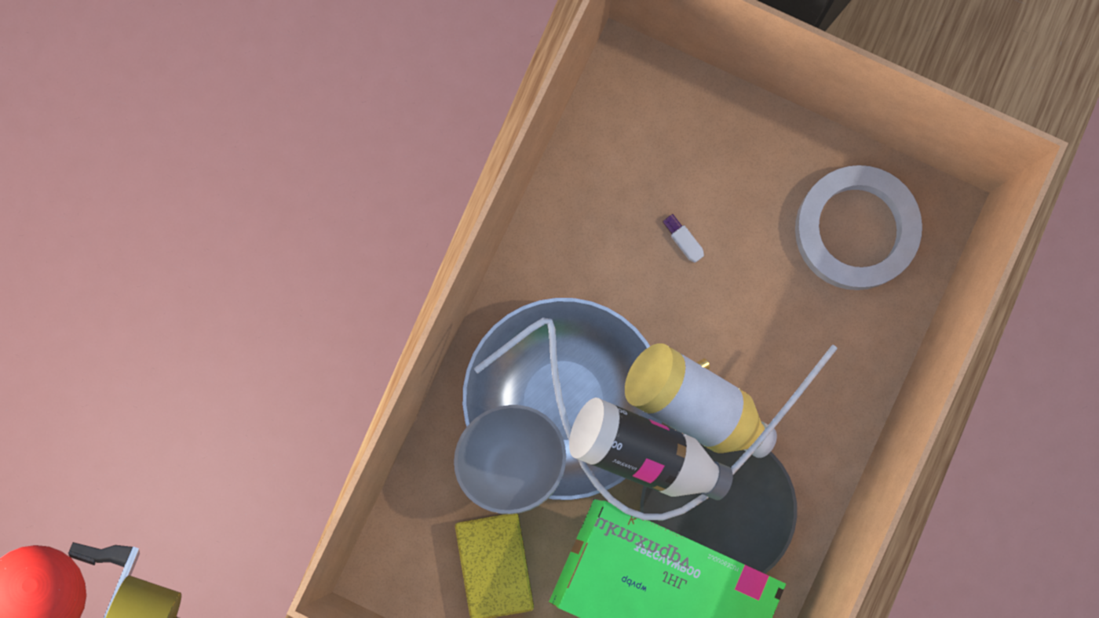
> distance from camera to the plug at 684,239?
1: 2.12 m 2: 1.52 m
2
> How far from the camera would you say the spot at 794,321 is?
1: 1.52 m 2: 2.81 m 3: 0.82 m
1
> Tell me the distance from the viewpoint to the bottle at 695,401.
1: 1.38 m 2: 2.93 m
1
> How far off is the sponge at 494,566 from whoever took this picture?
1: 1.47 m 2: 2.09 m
1
